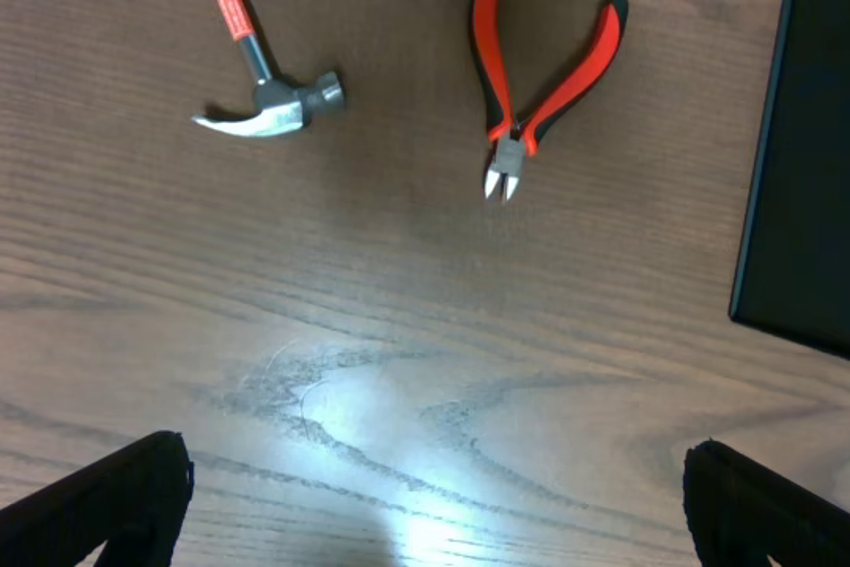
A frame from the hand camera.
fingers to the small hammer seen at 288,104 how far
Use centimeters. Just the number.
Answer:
18.3
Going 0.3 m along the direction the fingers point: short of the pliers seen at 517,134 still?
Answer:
no
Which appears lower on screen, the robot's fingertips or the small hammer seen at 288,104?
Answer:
the robot's fingertips
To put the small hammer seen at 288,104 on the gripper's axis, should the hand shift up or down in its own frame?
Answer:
up
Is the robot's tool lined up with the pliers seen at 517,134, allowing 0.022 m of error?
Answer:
no
